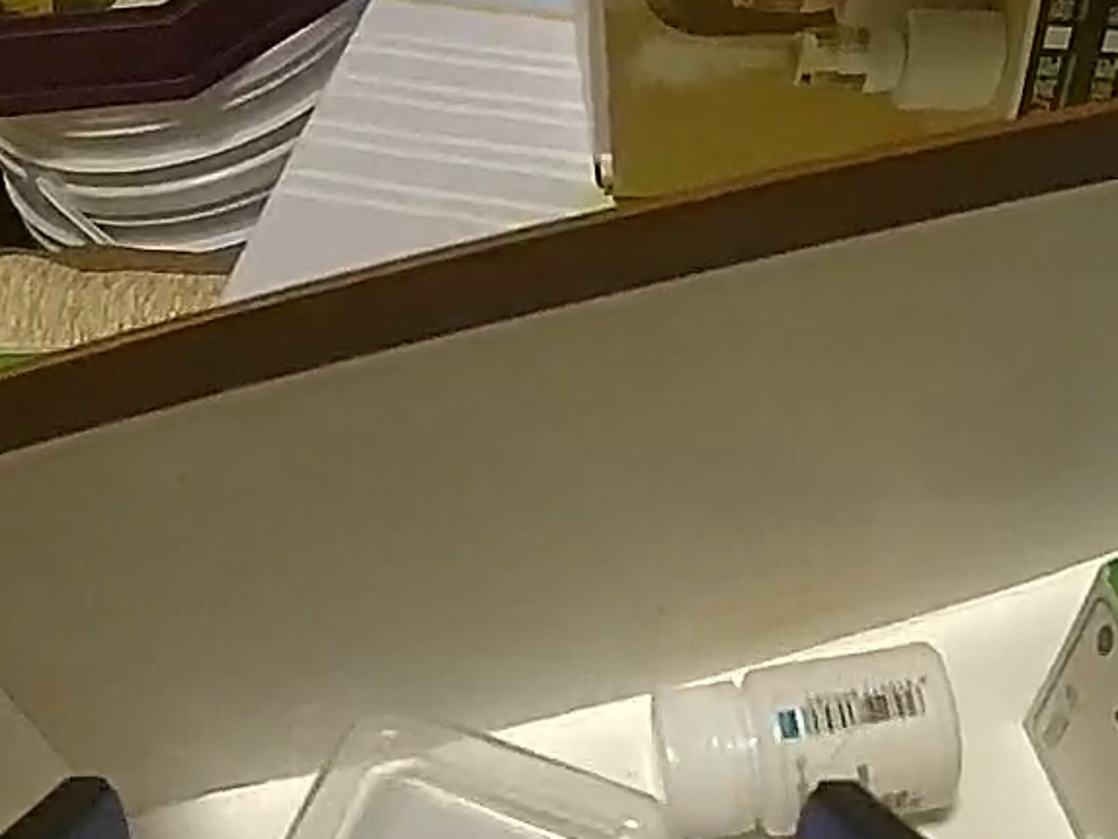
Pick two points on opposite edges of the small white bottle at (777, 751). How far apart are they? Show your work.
True span ≈ 4.9 cm
Opposite edges: (654, 771), (958, 723)
Apparent span = √((958 - 654)² + (771 - 723)²) = 308 px
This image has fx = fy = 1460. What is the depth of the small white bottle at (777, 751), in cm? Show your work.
Depth = focal length × true span / apparent span = 1460 × 4.9 / 308 = 23.2 cm
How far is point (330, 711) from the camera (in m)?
0.233
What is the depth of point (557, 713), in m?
0.250
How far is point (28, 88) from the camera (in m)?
0.827
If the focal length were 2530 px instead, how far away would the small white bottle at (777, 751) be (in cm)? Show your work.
Depth = focal length × true span / apparent span = 2530 × 4.9 / 308 = 40.2 cm
